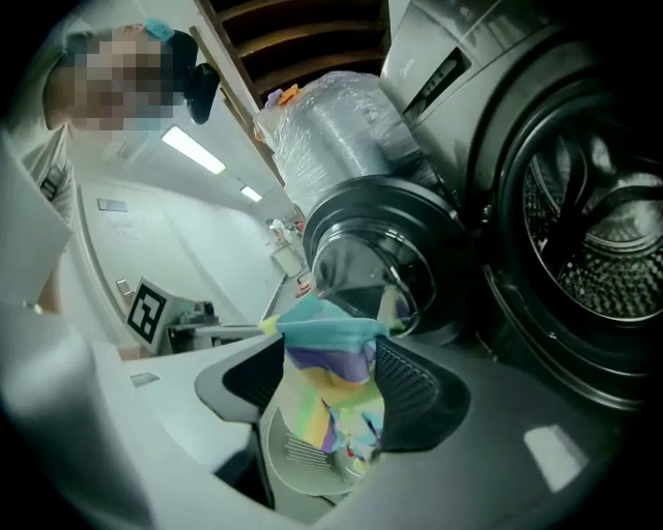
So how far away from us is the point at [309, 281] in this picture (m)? The point at [309, 281] sits about 0.885 m away.
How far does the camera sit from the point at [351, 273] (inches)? Close to 13.6 in.
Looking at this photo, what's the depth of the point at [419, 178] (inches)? The camera is 15.5 in from the point at [419, 178].
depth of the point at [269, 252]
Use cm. 377.6 cm from the camera.
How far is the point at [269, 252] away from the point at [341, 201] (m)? Somewhere around 3.789 m.
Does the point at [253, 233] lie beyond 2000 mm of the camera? Yep
